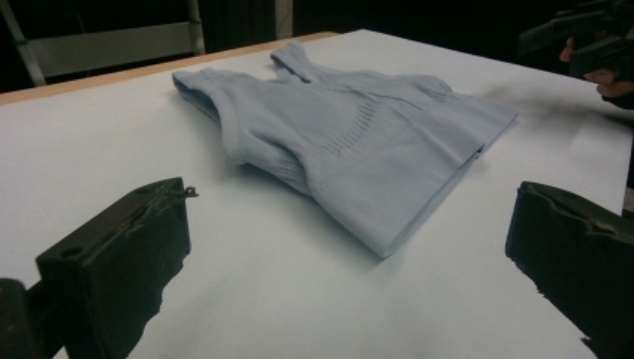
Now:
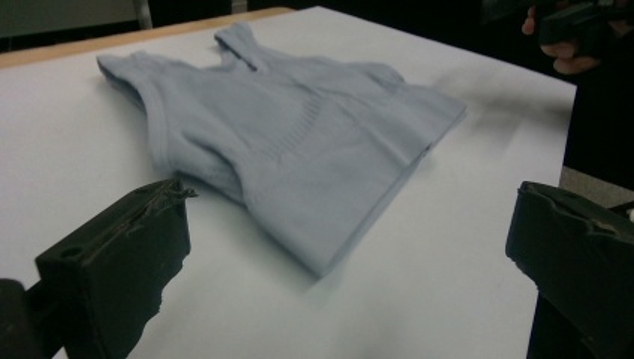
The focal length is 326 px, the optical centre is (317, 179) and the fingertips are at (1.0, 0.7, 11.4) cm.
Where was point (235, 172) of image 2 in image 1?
[300, 162]
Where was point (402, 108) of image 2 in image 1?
[452, 114]
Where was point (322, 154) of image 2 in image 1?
[378, 151]
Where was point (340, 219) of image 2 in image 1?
[398, 208]
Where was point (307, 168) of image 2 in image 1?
[365, 162]
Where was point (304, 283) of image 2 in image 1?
[366, 263]
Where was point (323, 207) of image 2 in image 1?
[382, 197]
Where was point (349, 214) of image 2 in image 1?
[406, 205]
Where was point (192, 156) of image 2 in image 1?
[260, 149]
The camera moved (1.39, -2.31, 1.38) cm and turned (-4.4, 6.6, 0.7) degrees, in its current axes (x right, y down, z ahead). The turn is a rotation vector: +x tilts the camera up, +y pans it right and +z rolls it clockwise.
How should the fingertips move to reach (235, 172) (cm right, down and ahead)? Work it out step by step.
Match in image 1: (300, 162)
Lens distortion: small
With the camera's turn undone = (300, 162) rotated by (4.4, -6.6, -0.7) degrees = (261, 137)
Parallax in y = 137 − 172 = -35 px
Pixels from centre = 137 − 179 = -42 px
Depth = (focal length × move down − pixels from centre × move ahead) / parallax = (326 × (-2.31) − (-42) × 1.38) / (-35) = (-753.06 − (-57.96)) / (-35) = -695.1 / (-35) = 19.9 cm
Right of the camera = (x − centre x) × depth / focal length = (235 − 317) × 19.9 / 326 = -5.0 cm
Down from the camera = (y − centre y) × depth / focal length = (172 − 179) × 19.9 / 326 = -0.4 cm
Offset = (right, down, depth) − fingertips = (-5.0, -0.4, 19.9) − (1.0, 0.7, 11.4) = (-6.0, -1.1, 8.5) cm
Between the fingers? no
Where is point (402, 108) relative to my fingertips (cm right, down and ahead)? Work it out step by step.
Match in image 1: (452, 114)
Lens distortion: small
With the camera's turn undone = (452, 114) rotated by (4.4, -6.6, -0.7) degrees = (411, 89)
Parallax in y = 89 − 108 = -19 px
Pixels from centre = 89 − 179 = -90 px
Depth = (focal length × move down − pixels from centre × move ahead) / parallax = (326 × (-2.31) − (-90) × 1.38) / (-19) = (-753.06 − (-124.2)) / (-19) = -628.86 / (-19) = 33.1 cm
Right of the camera = (x − centre x) × depth / focal length = (402 − 317) × 33.1 / 326 = 8.6 cm
Down from the camera = (y − centre y) × depth / focal length = (108 − 179) × 33.1 / 326 = -7.2 cm
Offset = (right, down, depth) − fingertips = (8.6, -7.2, 33.1) − (1.0, 0.7, 11.4) = (7.6, -7.9, 21.7) cm
Between the fingers? no
